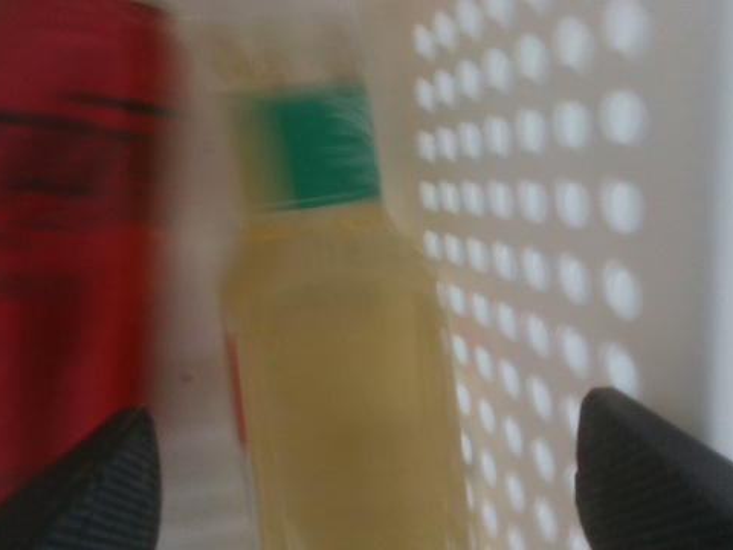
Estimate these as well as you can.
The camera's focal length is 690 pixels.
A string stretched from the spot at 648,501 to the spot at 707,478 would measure 0.4 in.
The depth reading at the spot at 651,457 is 3.7 in.
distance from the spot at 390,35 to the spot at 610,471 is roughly 6.6 in
